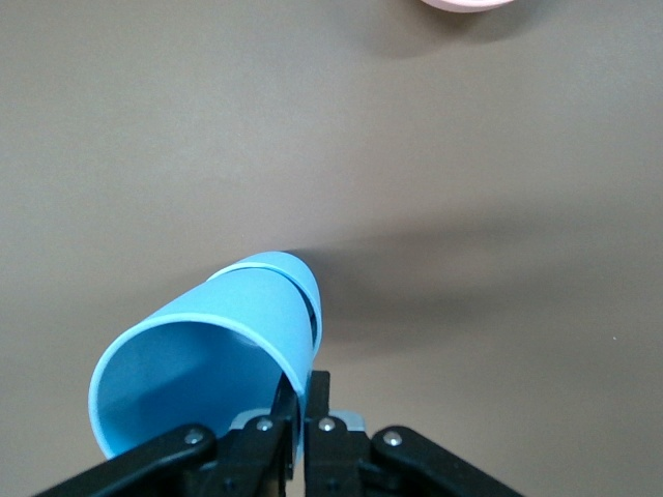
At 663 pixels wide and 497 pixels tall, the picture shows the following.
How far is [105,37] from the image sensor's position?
0.301 metres

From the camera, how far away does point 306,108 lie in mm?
309

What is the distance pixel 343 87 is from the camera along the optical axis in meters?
0.306

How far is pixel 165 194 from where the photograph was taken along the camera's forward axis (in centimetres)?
32.3

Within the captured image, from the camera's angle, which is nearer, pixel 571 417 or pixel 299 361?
pixel 299 361

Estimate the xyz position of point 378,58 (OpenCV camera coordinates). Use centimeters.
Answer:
(3.4, -14.5, 30.1)

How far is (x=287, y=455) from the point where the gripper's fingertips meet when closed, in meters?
0.038

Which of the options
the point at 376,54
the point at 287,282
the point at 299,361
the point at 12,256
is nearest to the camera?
the point at 299,361

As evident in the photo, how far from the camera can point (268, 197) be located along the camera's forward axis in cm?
32.3

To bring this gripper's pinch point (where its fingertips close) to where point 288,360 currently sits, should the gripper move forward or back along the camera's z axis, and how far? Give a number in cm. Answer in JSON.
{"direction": "back", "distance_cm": 2.8}

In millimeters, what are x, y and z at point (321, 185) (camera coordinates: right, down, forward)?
(-10, -51, 320)

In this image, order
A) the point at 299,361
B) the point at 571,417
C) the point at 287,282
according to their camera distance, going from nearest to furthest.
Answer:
the point at 299,361 < the point at 287,282 < the point at 571,417

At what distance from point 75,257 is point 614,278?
0.453 metres

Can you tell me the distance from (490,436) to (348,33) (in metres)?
0.363

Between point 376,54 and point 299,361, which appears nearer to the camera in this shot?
point 299,361

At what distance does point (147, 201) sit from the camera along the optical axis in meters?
0.325

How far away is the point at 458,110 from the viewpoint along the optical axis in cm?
30.8

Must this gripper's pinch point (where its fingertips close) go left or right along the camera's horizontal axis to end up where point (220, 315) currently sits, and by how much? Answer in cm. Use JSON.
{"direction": "left", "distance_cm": 2.6}

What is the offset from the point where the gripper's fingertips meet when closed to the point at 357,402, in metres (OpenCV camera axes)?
(0.032, 0.076, 0.193)

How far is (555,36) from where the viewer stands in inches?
11.68

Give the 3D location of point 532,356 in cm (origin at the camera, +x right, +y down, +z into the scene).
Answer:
(17.3, 9.3, 34.6)

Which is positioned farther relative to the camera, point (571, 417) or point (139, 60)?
point (571, 417)

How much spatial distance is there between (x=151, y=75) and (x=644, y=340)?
1.512 ft

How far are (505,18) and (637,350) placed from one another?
0.297m

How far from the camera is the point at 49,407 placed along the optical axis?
1.185ft

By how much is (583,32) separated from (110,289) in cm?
42.7

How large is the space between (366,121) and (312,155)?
0.049 m
